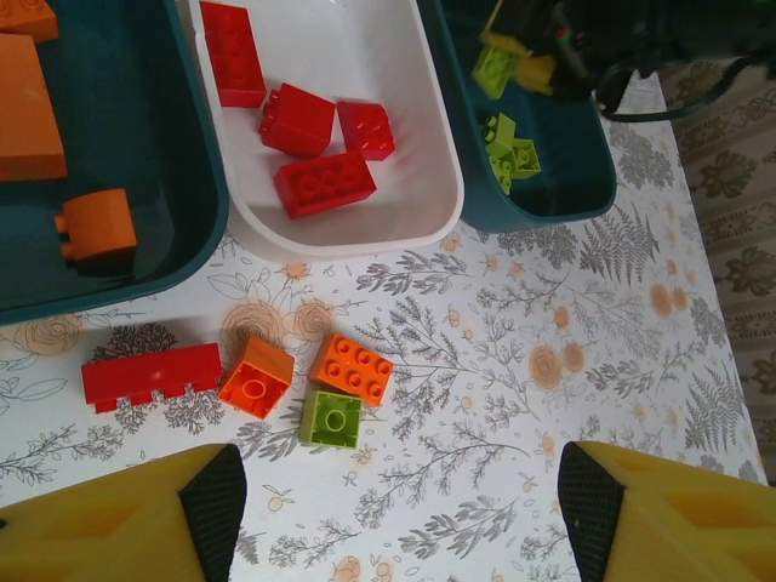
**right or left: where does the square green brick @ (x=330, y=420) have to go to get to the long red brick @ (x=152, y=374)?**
left

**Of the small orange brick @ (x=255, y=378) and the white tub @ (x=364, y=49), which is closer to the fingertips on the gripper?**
the small orange brick

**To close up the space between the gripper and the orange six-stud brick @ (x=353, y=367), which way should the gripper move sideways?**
left

